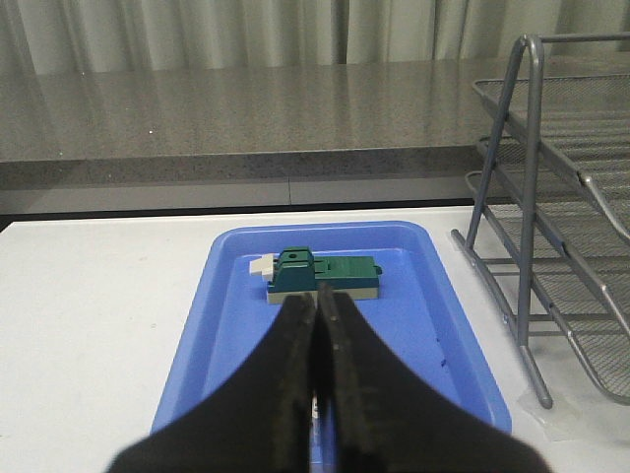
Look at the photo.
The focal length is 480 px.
Question: The spot at (x=118, y=208) is how far from the camera? In meters, please. Tell me briefly.
Answer: Approximately 0.706 m.

Question: Which has the larger depth value, the spot at (x=120, y=343) or the spot at (x=12, y=34)? Tell me briefly.
Answer: The spot at (x=12, y=34), it's more distant.

Question: Checking: how far is the spot at (x=306, y=396) from my camera right now? In meters, please. Tell me briefly.
Answer: 0.085 m, roughly.

Question: what depth is the spot at (x=483, y=401) at
In meters, please. Tell me briefly.
Answer: I'd estimate 0.366 m.

Question: How far back from the lens is the spot at (x=237, y=57)? In meters, please. Tell me briefly.
Answer: 1.117 m, roughly.

Question: Distance of the spot at (x=523, y=29) from the lens? In meters, please. Tell me briefly.
Answer: About 1.217 m from the camera.

Question: What's the spatial distance between the spot at (x=120, y=343) and the spot at (x=483, y=401)? In meters, please. Tell me briefly.
Answer: Roughly 0.336 m in a straight line.

Question: What's the straight distance from the spot at (x=306, y=396) over to the spot at (x=237, y=57)? In meters, please. Tell me briefly.
Answer: 1.119 m

